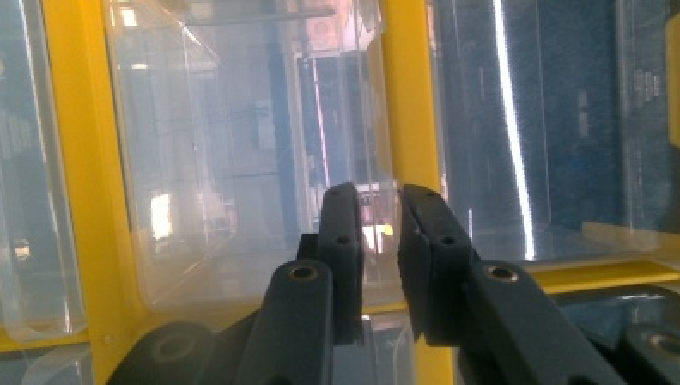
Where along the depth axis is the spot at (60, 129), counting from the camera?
about 9.2 centimetres
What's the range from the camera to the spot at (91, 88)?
about 8.8 centimetres
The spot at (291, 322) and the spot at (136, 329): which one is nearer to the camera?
the spot at (291, 322)
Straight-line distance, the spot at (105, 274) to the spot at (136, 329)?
about 1.5 centimetres
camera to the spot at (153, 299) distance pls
about 9.4 centimetres
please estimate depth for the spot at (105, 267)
about 8.8 centimetres
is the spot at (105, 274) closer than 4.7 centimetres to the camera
no
